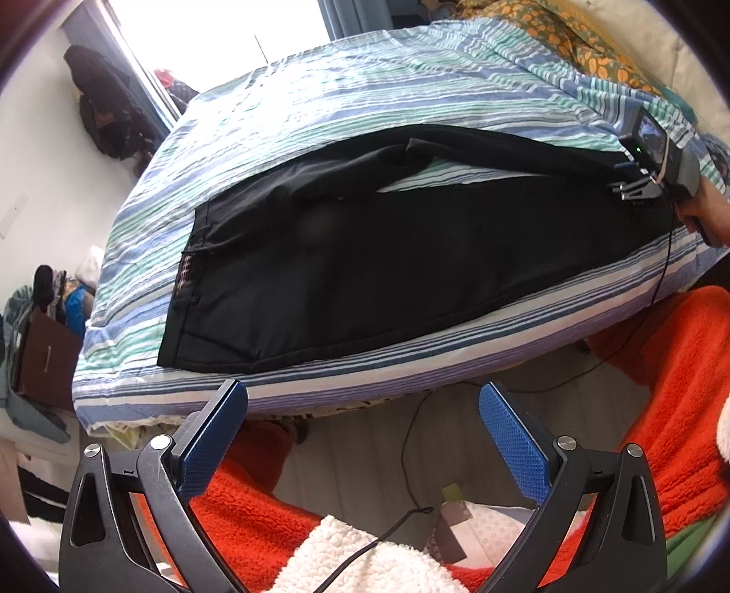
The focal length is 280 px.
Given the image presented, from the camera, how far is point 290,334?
314 millimetres

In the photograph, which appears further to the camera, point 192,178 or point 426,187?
point 192,178

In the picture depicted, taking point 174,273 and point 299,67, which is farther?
point 299,67

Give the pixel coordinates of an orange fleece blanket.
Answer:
(675, 387)

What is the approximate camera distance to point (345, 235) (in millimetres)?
365

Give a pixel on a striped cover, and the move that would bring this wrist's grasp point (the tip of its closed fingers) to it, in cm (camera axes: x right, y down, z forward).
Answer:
[365, 90], offset (1.0, -64.9, 50.1)

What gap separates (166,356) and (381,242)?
0.350 meters

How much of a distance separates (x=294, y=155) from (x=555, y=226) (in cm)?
49.3

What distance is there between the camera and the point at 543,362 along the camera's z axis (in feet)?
2.221

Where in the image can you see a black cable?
(402, 457)

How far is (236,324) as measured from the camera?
0.339m

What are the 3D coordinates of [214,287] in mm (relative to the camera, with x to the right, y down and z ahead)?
(-223, -27, 383)

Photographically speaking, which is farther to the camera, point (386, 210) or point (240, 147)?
point (240, 147)

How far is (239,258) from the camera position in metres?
0.396

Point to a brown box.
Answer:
[41,361]

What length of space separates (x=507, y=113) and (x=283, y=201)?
0.521 m

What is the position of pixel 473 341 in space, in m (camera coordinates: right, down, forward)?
(0.114, 0.037, 0.271)

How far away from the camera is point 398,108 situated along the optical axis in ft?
1.747

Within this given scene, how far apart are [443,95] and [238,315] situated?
68.7 cm

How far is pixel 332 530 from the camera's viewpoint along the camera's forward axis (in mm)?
162

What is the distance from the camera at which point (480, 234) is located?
12.59 inches
